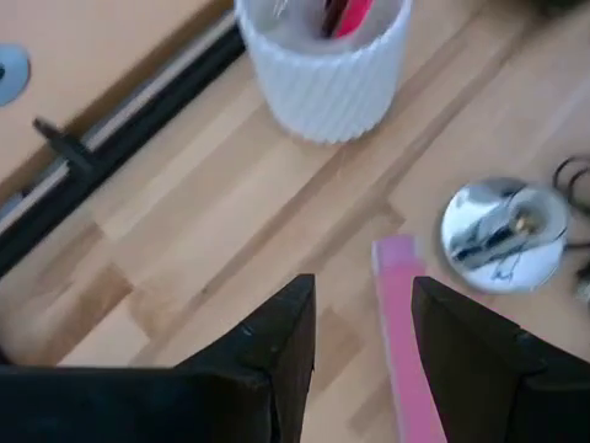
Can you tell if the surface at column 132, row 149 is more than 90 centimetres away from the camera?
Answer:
no
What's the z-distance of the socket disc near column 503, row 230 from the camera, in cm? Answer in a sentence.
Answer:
The distance from the camera to the socket disc near column 503, row 230 comes out to 28.0 centimetres.
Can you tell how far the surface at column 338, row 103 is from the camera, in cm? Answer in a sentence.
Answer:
The surface at column 338, row 103 is at a depth of 28.6 centimetres.
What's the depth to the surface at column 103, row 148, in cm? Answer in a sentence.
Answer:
The z-distance from the camera to the surface at column 103, row 148 is 35.4 centimetres.
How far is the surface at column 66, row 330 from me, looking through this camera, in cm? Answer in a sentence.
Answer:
Measured from the camera, the surface at column 66, row 330 is 33.4 centimetres away.
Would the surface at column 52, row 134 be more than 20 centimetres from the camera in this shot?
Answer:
yes
